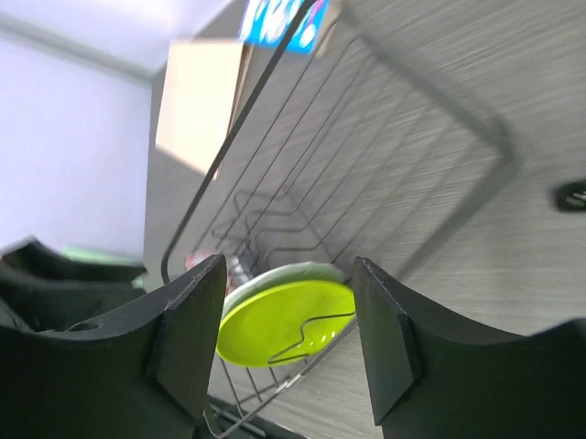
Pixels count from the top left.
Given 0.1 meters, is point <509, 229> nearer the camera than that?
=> No
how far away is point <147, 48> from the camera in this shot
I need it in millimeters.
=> Estimated at 815 millimeters.
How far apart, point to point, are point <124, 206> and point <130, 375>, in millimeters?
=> 872 millimeters
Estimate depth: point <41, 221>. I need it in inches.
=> Somewhere near 29 inches.
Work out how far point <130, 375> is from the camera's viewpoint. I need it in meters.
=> 0.06 meters, roughly.
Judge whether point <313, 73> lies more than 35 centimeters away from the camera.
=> Yes
